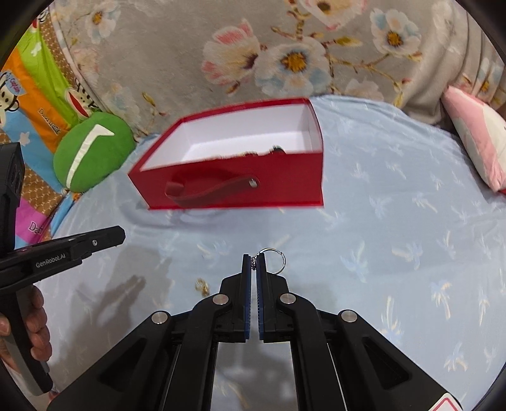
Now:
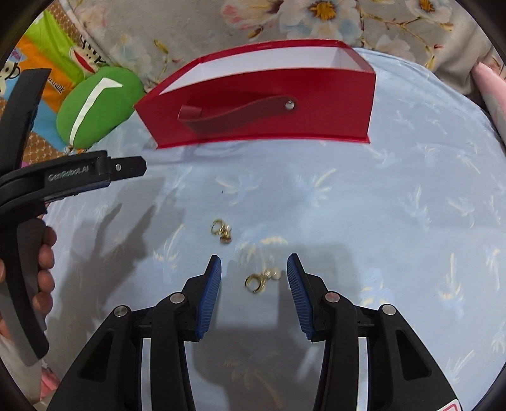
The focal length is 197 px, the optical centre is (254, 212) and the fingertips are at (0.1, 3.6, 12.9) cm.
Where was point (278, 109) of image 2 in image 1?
[245, 187]
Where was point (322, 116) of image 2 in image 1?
[281, 189]
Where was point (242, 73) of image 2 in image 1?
[214, 159]
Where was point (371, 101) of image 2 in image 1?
[321, 174]
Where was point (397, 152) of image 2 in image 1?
[348, 211]
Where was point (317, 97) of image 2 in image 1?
[276, 176]
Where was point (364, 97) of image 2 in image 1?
[315, 171]
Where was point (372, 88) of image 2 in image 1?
[321, 164]
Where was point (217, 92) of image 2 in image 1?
[195, 173]
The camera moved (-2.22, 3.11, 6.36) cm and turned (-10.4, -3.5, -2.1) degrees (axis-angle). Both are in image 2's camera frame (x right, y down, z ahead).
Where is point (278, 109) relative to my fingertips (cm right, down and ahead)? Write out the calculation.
Match in image 1: (245, 187)
Lens distortion: too large to triangulate
Depth by eye ≈ 20.0 cm
Right of the camera ≈ 2.7 cm
Down from the camera ≈ -11.7 cm
Offset = (right, down, depth) - fingertips = (2.7, -11.7, 20.0) - (0.1, 3.6, 12.9) = (2.6, -15.3, 7.1) cm
Between the fingers? no
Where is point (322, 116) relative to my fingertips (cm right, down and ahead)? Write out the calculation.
Match in image 1: (281, 189)
Lens distortion: too large to triangulate
Depth by eye ≈ 19.6 cm
Right of the camera ≈ 7.8 cm
Down from the camera ≈ -11.1 cm
Offset = (right, down, depth) - fingertips = (7.8, -11.1, 19.6) - (0.1, 3.6, 12.9) = (7.7, -14.7, 6.7) cm
Between the fingers? no
